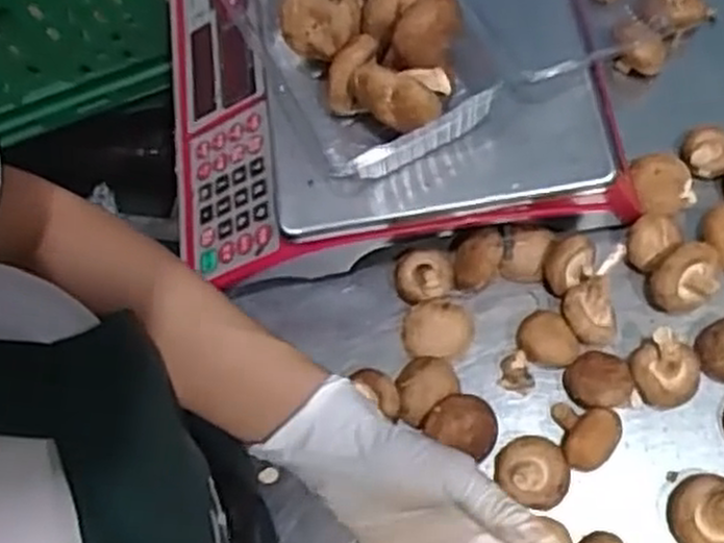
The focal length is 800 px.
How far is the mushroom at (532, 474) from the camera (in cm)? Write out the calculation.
Edge pixels: (493, 474), (570, 474)
Physical span ~ 5.1 cm
Span in the image = 570 - 493 = 77 px
Distance = focal length * physical span / span in the image = 800 * 5.1 / 77 = 53.0 cm
